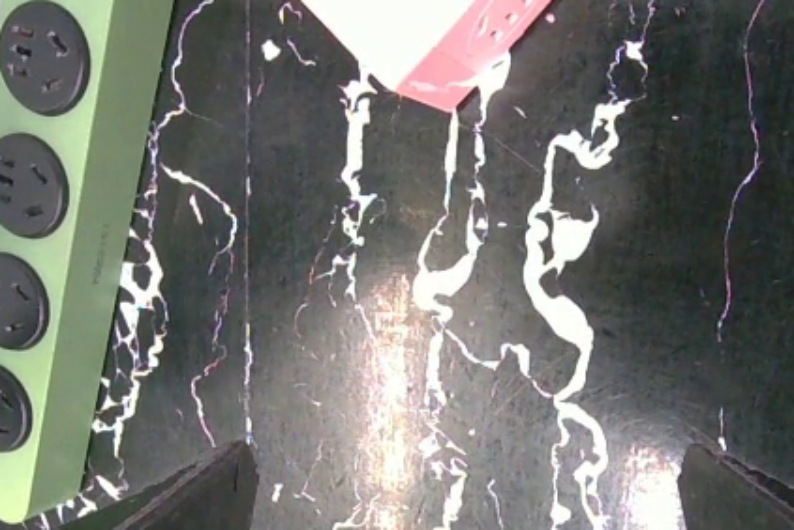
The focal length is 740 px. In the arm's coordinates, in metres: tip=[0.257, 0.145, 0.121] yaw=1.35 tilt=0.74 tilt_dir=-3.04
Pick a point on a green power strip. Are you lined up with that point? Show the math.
Green power strip: pixel (68, 113)
Spot straight below the gripper: (560, 367)
Error right in the image: about -0.164 m
Error up in the image: about 0.088 m
Image right, in the arm's axes = (cos(yaw), sin(yaw)) = (cos(1.35), sin(1.35)) = (0.219, 0.976)
Image up, in the arm's axes = (-sin(yaw), cos(yaw)) = (-0.976, 0.219)
Move = error right * image right + error up * image up = -0.164 * (0.219, 0.976) + 0.088 * (-0.976, 0.219) = (-0.122, -0.141) m
Target = tip + move = (0.257, 0.145) + (-0.122, -0.141) = (0.135, 0.004) m
Distance to move = sqrt((-0.122)^2 + (-0.141)^2) = 0.186 m
Lined up (within 0.02 m)? 0.186 >= 0.02, so no
